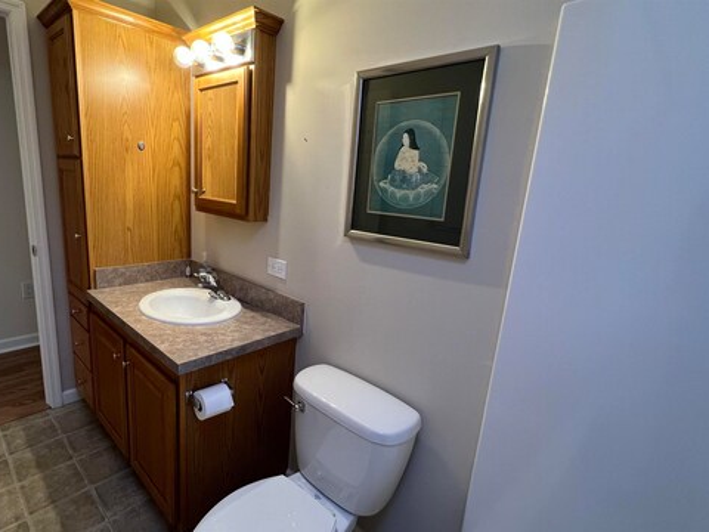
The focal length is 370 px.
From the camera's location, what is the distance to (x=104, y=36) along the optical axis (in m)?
1.58

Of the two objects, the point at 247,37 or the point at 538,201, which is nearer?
the point at 538,201

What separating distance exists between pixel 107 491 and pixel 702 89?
2309mm

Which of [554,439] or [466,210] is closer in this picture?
[554,439]

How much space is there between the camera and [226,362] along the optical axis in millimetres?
1325

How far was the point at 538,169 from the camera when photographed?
0.80 m

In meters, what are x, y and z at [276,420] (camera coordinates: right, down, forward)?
(-0.34, 0.67, 1.58)

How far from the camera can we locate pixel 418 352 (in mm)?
1237

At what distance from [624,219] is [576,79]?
273 millimetres

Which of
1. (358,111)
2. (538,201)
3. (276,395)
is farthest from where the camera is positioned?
(276,395)

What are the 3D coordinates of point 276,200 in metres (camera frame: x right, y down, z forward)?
(-0.35, -0.29, 1.61)

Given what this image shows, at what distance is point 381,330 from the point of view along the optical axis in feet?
4.35

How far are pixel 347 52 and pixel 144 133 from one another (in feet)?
3.76

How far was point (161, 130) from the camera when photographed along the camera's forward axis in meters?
1.84

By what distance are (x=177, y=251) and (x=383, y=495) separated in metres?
1.63

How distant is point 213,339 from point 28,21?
6.13 feet

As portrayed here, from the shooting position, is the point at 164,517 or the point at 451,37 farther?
the point at 164,517

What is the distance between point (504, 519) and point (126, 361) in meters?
1.46

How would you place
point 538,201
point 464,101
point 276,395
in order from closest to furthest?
point 538,201 → point 464,101 → point 276,395

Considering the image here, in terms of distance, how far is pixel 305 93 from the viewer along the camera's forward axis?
4.73 ft

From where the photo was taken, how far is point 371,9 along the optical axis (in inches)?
47.8

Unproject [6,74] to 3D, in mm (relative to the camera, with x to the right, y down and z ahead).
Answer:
(-2400, -1318, 2309)

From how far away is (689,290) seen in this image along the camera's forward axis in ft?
2.22
